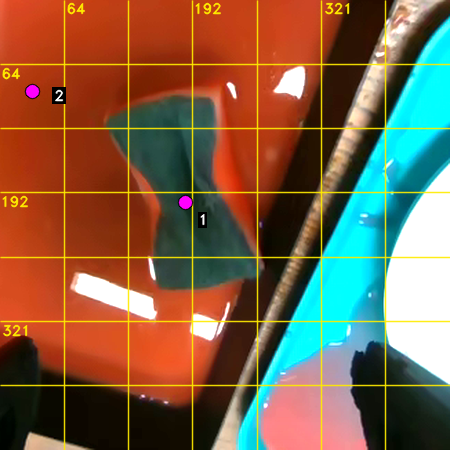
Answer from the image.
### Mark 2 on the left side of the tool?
Yep

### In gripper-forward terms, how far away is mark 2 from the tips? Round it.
Around 14 centimetres forward.

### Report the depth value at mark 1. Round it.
20 centimetres, roughly.

